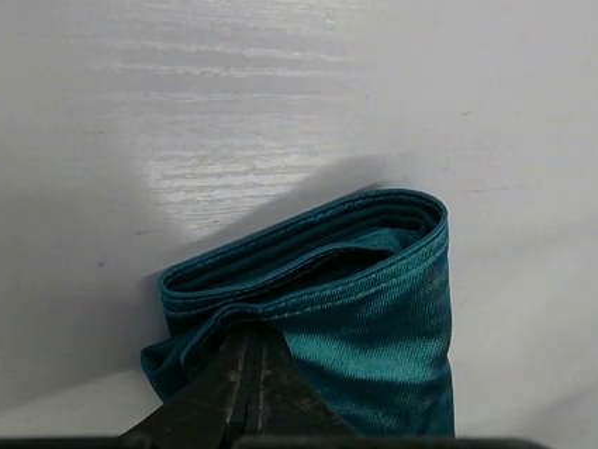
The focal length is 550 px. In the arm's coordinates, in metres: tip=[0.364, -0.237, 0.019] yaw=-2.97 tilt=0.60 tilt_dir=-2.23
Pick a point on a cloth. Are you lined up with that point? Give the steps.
Cloth: at (346, 276)
Spot straight below the gripper: (246, 323)
Error right in the image ≈ 0.027 m
Error up in the image ≈ 0.013 m
Image right, in the arm's axes = (cos(yaw), sin(yaw)) = (cos(-2.97), sin(-2.97)) = (-0.985, -0.171)
Image up, in the arm's axes = (-sin(yaw), cos(yaw)) = (0.171, -0.985)
Move = error right × image right + error up × image up = 0.027 × (-0.985, -0.171) + 0.013 × (0.171, -0.985) = (-0.024, -0.017) m
New position = tip + move = (0.364, -0.237) + (-0.024, -0.017) = (0.340, -0.254) m
Length of the move = √((-0.024)² + (-0.017)²) = 0.029 m
Lined up (within 0.02 m)? 0.029 ≥ 0.02, so no
